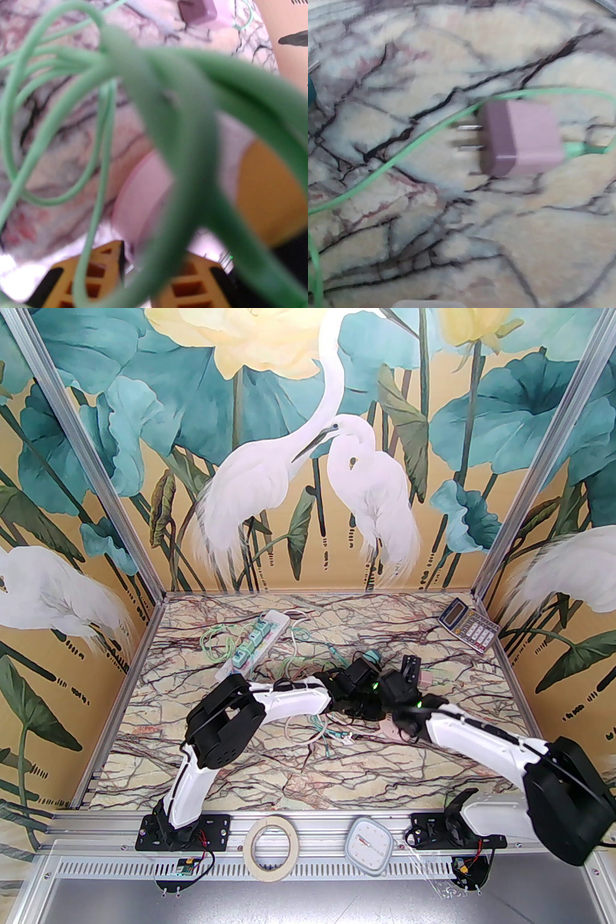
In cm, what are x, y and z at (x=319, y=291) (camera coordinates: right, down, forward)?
(-7.7, 7.6, 14.9)

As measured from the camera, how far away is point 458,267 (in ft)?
0.553

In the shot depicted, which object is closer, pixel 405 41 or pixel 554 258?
pixel 554 258

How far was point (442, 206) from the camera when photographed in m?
0.181

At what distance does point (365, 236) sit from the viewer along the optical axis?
0.168 metres

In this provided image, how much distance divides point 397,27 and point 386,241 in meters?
0.163

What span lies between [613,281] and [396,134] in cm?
17.2

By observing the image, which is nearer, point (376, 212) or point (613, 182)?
point (376, 212)

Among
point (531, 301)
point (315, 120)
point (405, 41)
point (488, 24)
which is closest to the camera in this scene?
point (531, 301)

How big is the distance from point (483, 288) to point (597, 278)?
77 millimetres

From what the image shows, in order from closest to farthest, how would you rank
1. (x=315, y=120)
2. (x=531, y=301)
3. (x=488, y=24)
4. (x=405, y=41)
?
(x=531, y=301)
(x=315, y=120)
(x=405, y=41)
(x=488, y=24)

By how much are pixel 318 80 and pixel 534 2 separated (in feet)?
0.681

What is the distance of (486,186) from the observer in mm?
190

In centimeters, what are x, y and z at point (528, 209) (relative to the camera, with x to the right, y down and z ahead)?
(4.1, 3.4, 18.8)

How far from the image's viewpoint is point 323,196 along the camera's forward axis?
172mm

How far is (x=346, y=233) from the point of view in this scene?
0.166 metres

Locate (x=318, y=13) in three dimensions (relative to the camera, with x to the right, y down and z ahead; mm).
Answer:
(-120, -122, 230)

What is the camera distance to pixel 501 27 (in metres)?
0.248

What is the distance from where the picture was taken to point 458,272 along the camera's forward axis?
0.550 ft

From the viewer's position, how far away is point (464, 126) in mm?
204

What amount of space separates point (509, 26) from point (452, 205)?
6.25 inches

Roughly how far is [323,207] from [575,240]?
0.155 metres

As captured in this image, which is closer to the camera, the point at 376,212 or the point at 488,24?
the point at 376,212
